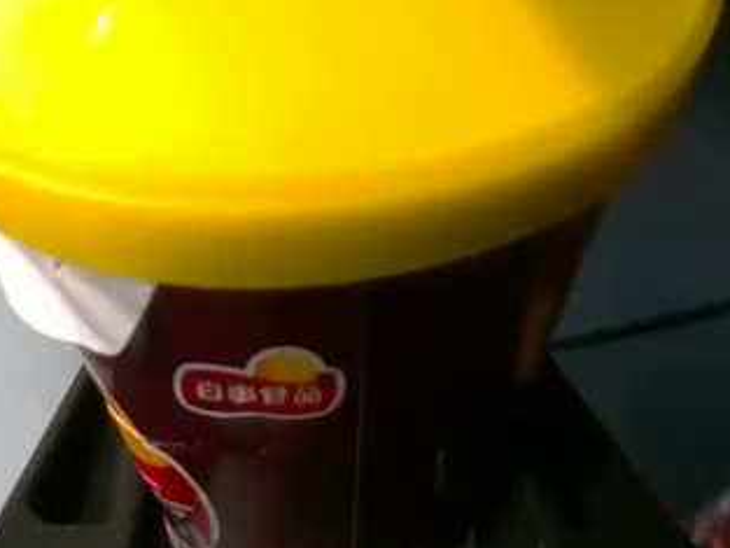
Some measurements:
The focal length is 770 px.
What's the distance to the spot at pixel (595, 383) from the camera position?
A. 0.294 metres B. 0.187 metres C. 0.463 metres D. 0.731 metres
A.
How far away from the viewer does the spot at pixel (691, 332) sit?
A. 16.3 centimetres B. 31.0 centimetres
B.
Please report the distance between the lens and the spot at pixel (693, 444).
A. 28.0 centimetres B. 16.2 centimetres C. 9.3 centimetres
A.
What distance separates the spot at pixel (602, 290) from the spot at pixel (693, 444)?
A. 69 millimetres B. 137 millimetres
A.
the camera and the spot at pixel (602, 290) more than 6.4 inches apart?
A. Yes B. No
A.
